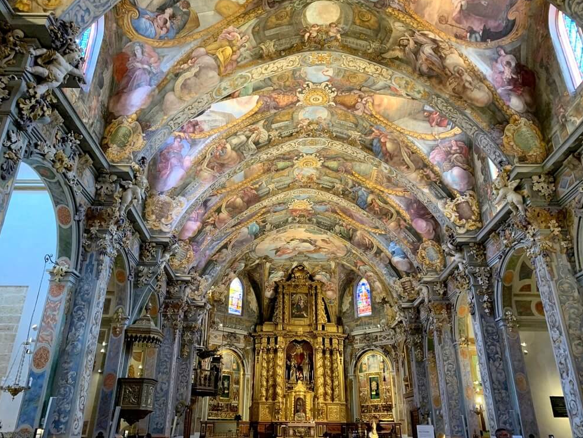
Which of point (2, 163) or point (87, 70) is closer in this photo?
point (2, 163)

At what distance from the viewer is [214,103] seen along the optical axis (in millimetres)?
13777

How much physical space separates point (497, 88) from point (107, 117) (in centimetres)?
1007

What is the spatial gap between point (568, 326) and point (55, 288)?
1100 cm

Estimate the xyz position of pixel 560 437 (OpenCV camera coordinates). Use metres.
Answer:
(7.48, 6.06, 12.80)

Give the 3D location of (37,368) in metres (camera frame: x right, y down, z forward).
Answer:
(-4.97, 2.92, 9.02)

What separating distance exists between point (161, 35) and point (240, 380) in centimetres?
2378

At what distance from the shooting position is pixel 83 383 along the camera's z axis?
9.41m

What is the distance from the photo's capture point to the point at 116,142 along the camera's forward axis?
38.0 ft

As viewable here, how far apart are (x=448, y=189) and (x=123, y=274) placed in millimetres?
11191

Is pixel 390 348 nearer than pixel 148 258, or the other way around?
pixel 148 258

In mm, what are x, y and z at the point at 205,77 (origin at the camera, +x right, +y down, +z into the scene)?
(-2389, -3938, 12856)

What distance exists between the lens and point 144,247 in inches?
580

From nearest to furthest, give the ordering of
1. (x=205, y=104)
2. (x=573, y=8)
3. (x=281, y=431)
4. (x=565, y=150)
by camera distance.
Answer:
(x=573, y=8) → (x=565, y=150) → (x=205, y=104) → (x=281, y=431)

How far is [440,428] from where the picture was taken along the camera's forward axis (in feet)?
61.0

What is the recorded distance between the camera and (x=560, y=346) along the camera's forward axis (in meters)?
10.0

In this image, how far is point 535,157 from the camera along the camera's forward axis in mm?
11547

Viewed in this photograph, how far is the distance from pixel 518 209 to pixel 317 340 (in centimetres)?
2161

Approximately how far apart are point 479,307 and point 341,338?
17653 millimetres

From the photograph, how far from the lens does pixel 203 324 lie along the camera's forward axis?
24.9 meters

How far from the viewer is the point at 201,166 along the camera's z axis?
16.6 meters

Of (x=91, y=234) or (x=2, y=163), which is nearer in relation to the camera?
(x=2, y=163)

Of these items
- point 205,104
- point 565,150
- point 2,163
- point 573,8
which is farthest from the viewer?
point 205,104
